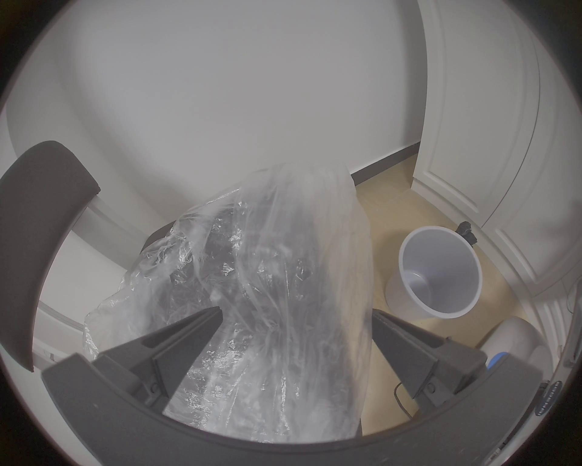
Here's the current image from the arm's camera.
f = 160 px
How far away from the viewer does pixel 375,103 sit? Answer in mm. 516
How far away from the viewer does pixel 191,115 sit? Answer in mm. 339
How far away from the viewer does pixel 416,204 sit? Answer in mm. 643
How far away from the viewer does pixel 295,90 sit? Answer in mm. 399
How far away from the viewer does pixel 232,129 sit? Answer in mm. 420
